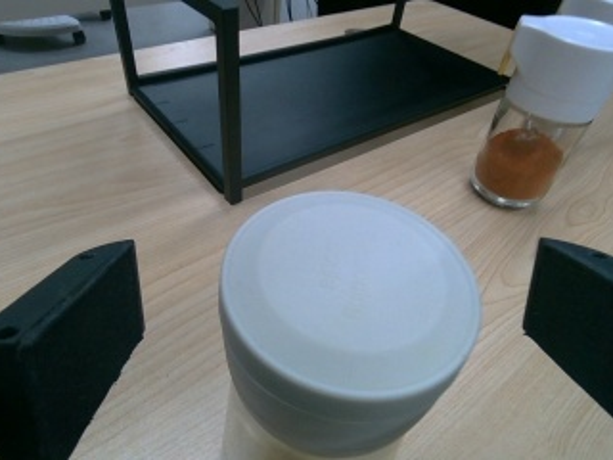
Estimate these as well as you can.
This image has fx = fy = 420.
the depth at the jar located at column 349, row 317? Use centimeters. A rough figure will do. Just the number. 11
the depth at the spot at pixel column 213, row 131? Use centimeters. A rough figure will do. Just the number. 40
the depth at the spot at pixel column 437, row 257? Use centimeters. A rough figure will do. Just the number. 12
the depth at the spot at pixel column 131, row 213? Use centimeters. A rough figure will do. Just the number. 33
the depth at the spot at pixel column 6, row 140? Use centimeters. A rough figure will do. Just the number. 38
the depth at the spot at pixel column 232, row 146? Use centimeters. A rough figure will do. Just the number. 30
